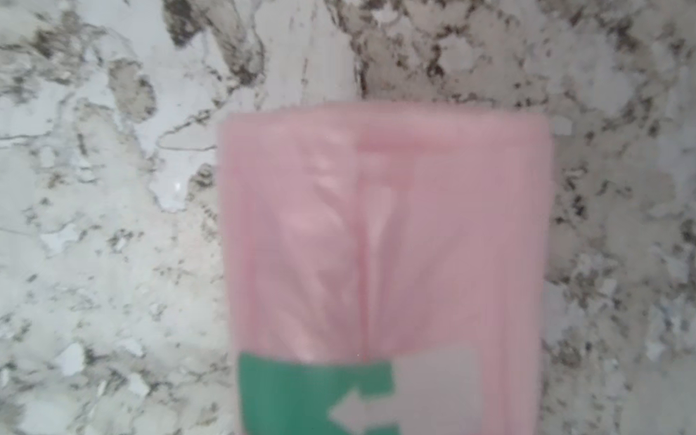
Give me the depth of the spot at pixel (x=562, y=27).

3.8 in

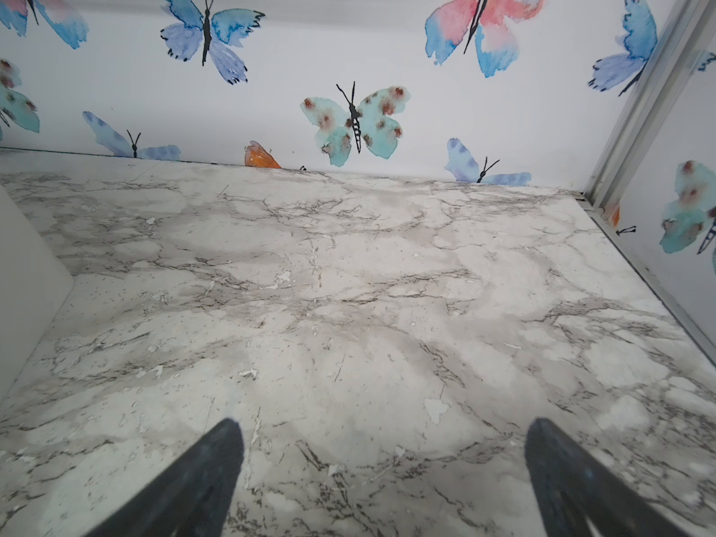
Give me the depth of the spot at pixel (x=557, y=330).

9.1 in

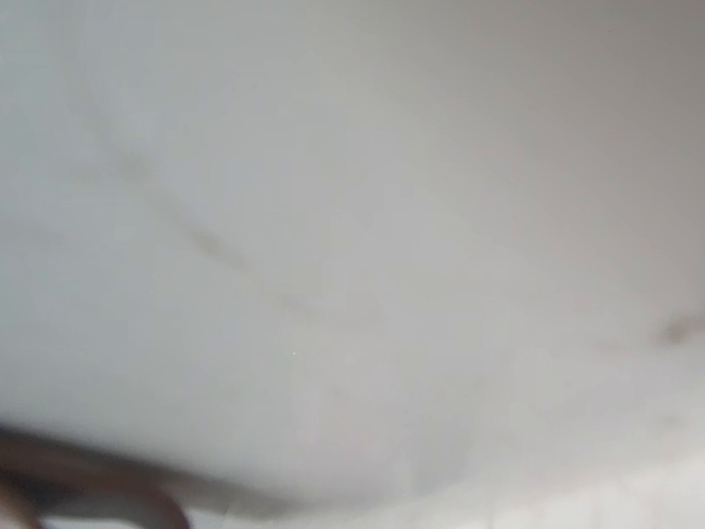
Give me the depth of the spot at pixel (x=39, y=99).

2.1 in

